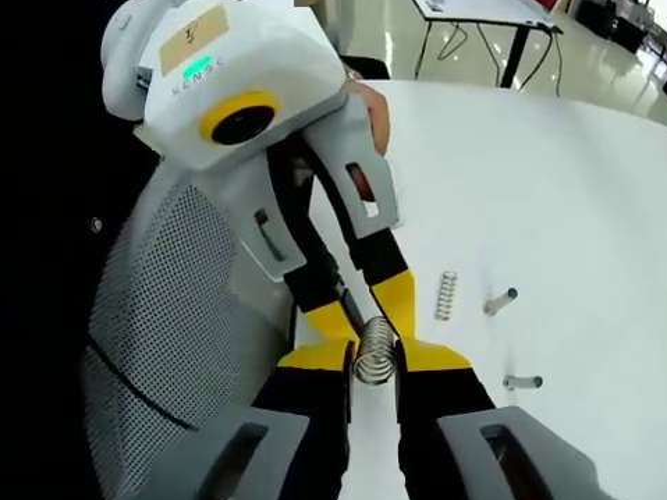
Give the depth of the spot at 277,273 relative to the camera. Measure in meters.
Somewhere near 0.148 m.
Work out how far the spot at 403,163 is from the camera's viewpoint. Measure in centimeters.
Looks like 37.7 cm.
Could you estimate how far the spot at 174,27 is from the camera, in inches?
Roughly 2.5 in.
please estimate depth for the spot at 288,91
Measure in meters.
I'd say 0.083 m.
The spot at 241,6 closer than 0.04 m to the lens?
no
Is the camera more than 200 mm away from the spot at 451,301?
yes
